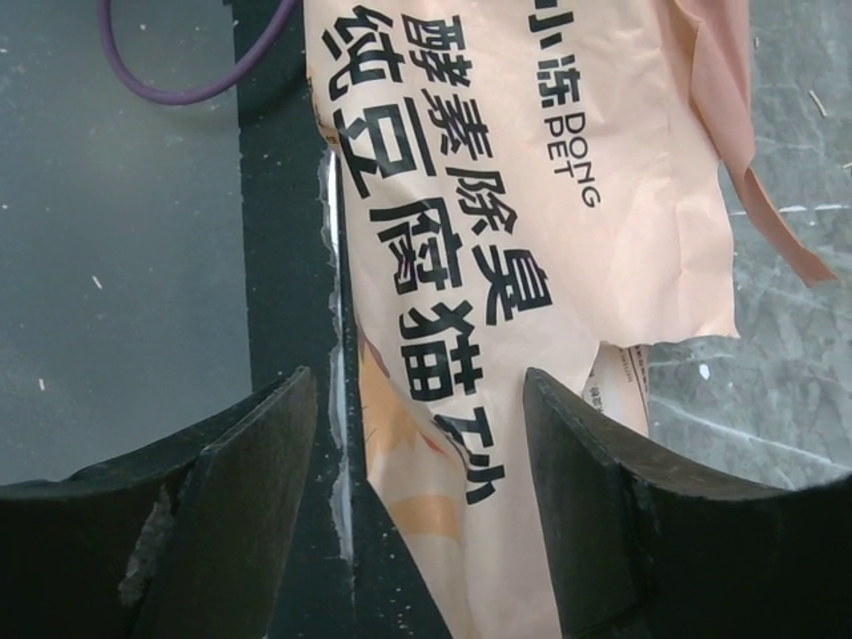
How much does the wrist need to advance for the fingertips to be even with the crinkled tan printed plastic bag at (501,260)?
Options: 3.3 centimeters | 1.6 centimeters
3.3 centimeters

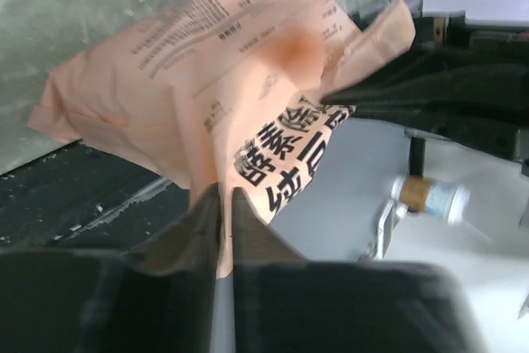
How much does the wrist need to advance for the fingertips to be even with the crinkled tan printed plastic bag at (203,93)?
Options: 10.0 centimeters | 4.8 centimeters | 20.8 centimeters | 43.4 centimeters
4.8 centimeters

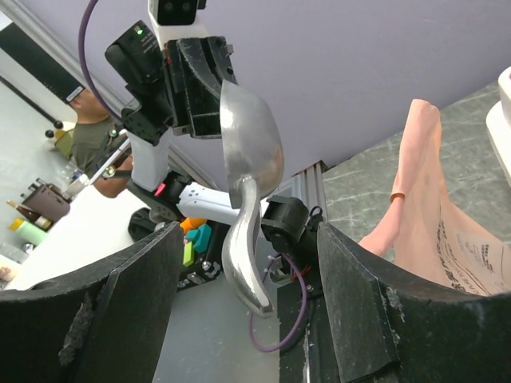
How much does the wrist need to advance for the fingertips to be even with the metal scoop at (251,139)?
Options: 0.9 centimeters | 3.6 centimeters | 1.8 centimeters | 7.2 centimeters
7.2 centimeters

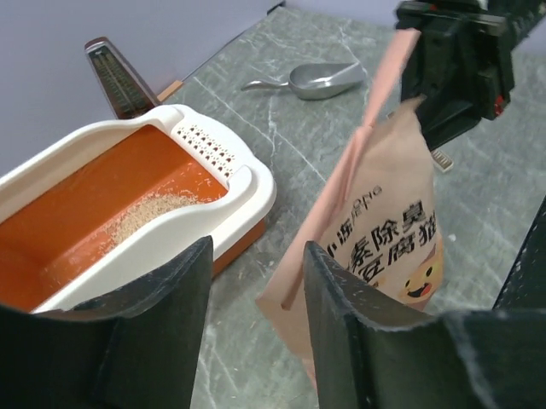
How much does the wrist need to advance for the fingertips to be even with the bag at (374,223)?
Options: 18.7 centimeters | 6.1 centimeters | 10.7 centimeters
6.1 centimeters

